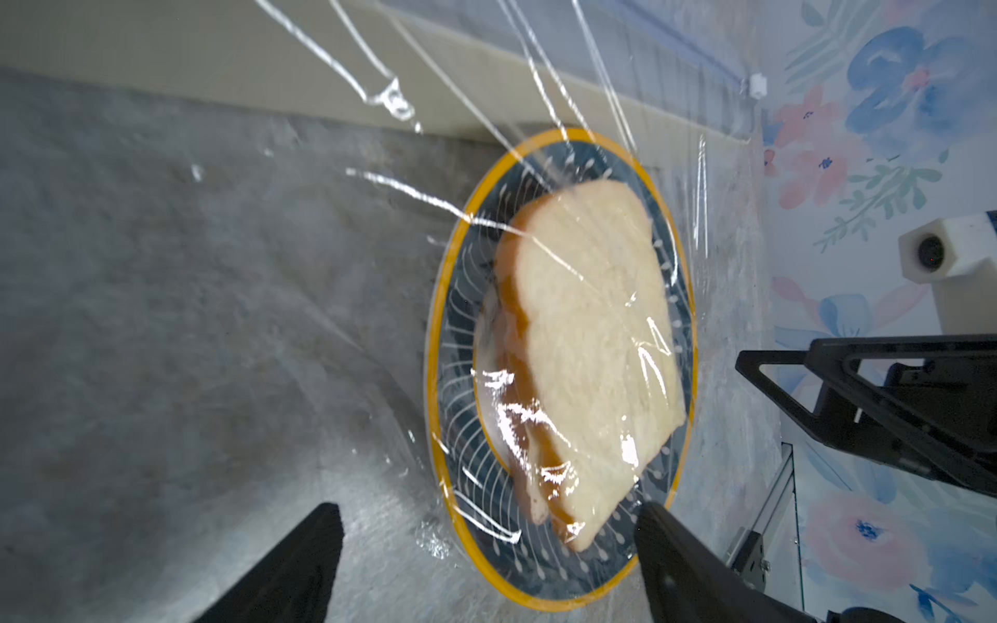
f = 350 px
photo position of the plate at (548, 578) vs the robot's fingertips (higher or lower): lower
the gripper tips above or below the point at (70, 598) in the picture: above
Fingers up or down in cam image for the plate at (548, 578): down
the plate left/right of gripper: right
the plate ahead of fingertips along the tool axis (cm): 1.9
